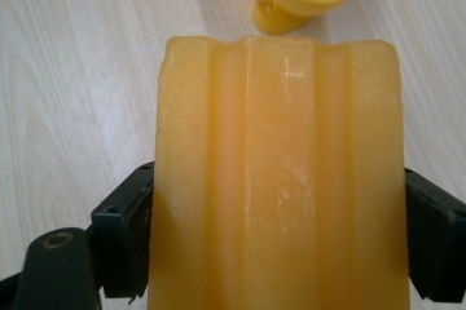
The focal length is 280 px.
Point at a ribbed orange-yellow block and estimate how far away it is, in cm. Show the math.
Pixel: (278, 215)
Edges: (155, 173), (403, 173)
Size in the image = 403 - 155 = 248 px
True size ≈ 6.6 cm
Depth = focal length · true size / size in the image = 280 · 6.6 / 248 = 7.5 cm
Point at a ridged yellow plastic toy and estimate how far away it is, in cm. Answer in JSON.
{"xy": [280, 16], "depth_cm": 16.3}
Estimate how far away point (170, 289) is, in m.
0.07
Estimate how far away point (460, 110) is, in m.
0.18
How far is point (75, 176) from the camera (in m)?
0.17
